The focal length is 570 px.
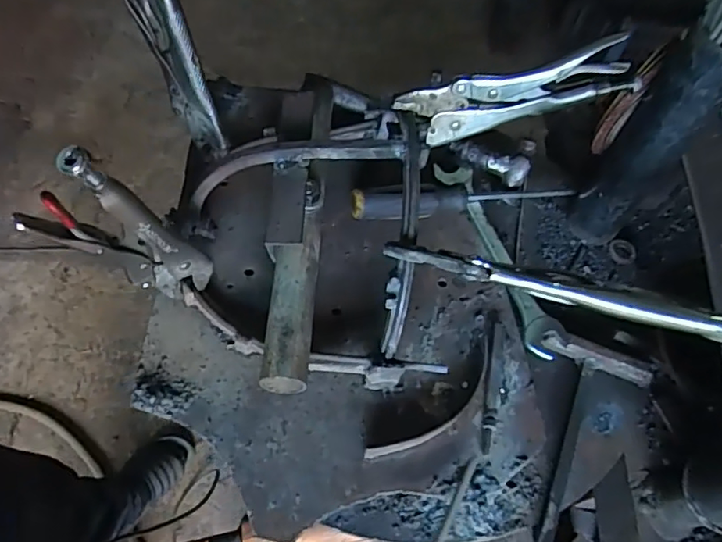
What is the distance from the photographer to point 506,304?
48.7 centimetres

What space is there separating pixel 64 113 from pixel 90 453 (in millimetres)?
1035

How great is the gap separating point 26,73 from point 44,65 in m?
0.058

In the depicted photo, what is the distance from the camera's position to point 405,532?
40.0 cm

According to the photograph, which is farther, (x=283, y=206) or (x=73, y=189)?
(x=73, y=189)

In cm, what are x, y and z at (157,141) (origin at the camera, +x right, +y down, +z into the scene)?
(-59.8, -38.0, 167.4)

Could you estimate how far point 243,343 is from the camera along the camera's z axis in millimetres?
417

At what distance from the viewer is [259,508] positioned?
1.222 ft

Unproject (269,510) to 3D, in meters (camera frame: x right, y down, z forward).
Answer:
(-0.060, 0.157, 0.373)

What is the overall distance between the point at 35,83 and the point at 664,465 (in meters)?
1.905

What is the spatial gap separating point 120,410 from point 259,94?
0.898 meters

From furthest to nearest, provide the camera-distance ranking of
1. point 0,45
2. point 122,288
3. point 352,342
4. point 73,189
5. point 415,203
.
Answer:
point 0,45, point 73,189, point 122,288, point 352,342, point 415,203

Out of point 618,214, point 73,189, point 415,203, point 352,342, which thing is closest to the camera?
point 415,203

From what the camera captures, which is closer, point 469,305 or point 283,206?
point 283,206

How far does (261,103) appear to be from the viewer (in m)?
0.568

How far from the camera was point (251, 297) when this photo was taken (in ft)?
1.492

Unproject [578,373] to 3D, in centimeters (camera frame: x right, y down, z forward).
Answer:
(18.0, 8.5, 47.7)

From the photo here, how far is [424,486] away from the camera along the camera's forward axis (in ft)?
1.300

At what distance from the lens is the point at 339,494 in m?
0.382

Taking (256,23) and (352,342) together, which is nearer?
(352,342)

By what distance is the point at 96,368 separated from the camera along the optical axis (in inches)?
49.87

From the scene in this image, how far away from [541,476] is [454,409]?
85 mm

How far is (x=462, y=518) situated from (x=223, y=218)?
0.303m
